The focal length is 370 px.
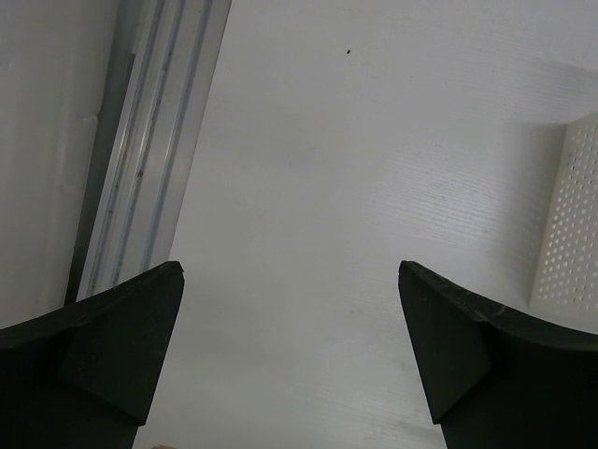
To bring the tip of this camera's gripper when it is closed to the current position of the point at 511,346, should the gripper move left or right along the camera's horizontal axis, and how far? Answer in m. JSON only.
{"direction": "right", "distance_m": 0.046}

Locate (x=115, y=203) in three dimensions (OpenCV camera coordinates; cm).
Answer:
(-21.0, -3.0, 41.0)

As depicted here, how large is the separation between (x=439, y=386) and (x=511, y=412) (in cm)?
3.9

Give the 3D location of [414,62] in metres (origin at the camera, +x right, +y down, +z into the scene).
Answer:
(0.118, -0.175, 0.381)

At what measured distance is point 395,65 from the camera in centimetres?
38.1

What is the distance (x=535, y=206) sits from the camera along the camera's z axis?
37.3 centimetres

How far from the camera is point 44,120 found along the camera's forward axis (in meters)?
0.364

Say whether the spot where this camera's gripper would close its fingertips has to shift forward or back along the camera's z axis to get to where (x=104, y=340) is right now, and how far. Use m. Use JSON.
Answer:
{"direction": "back", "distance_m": 0.057}

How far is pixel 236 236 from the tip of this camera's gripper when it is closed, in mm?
240

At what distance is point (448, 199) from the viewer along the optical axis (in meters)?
0.376

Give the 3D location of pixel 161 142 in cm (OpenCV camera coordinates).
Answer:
(-15.3, -9.5, 39.7)

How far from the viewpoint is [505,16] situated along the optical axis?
38.0cm

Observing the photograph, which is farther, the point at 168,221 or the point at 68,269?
the point at 68,269

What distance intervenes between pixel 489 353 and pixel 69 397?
0.092m

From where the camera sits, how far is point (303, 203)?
38.0 centimetres

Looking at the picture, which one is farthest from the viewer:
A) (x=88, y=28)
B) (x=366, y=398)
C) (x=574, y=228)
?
(x=88, y=28)

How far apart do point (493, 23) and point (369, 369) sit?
0.383 meters

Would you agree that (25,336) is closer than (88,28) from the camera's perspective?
Yes

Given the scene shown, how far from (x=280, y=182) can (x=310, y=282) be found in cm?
10.7

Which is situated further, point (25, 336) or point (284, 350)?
point (284, 350)

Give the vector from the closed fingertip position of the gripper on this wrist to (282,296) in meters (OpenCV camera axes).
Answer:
(-0.014, 0.052, 0.228)

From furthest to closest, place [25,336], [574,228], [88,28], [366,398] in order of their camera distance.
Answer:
[88,28], [366,398], [574,228], [25,336]

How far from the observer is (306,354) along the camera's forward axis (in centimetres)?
37.5

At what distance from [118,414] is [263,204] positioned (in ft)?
0.957

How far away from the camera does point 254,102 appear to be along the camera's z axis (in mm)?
384

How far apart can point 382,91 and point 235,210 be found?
0.198 metres

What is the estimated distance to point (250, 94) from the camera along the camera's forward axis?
384 millimetres
